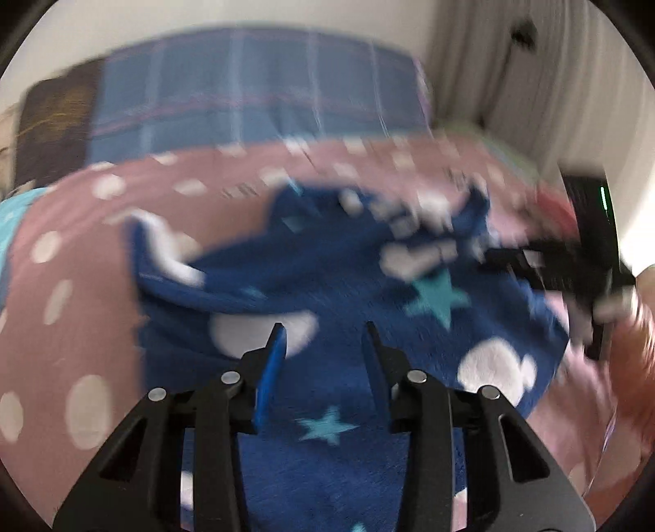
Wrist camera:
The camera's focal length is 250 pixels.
[INFO] the spot at (x=407, y=124) observed depth: 997 millimetres
[INFO] the spot at (x=277, y=241) observed depth: 230 millimetres
[INFO] the spot at (x=110, y=222) observed depth: 294 millimetres
[INFO] the spot at (x=332, y=205) observed depth: 308 millimetres
[INFO] the spot at (x=257, y=192) observed depth: 363 millimetres
[INFO] the spot at (x=199, y=93) observed depth: 627 millimetres
[INFO] the spot at (x=166, y=289) depth (from camera): 182 millimetres
